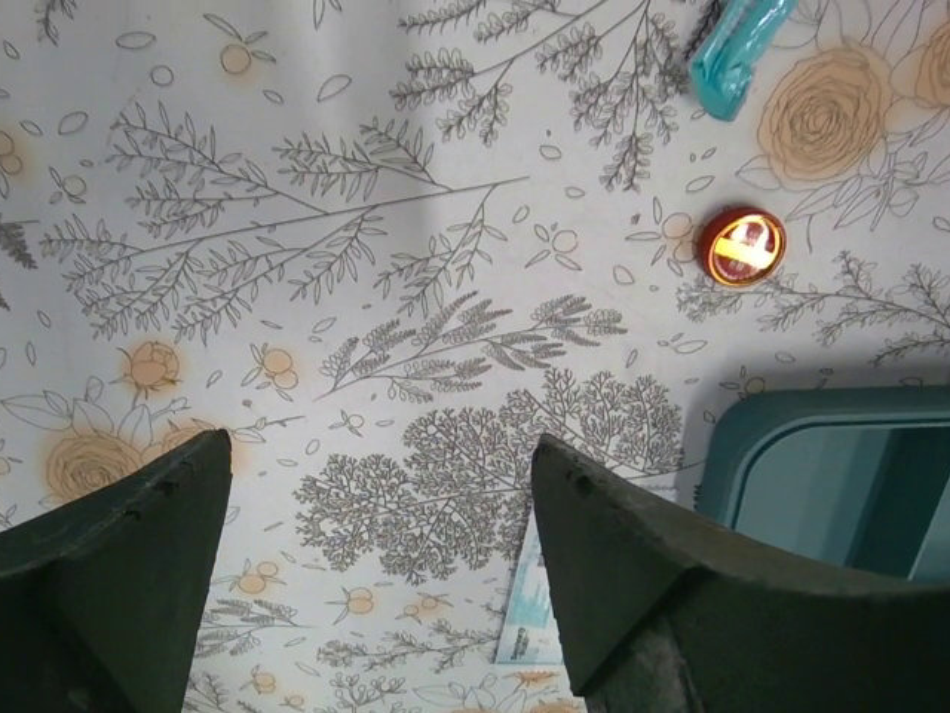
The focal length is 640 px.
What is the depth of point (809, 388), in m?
0.234
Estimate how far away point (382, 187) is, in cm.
20.2
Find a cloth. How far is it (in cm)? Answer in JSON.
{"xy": [377, 462], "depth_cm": 24.7}
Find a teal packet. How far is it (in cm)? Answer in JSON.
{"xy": [736, 52], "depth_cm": 18.0}
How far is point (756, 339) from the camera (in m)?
0.227
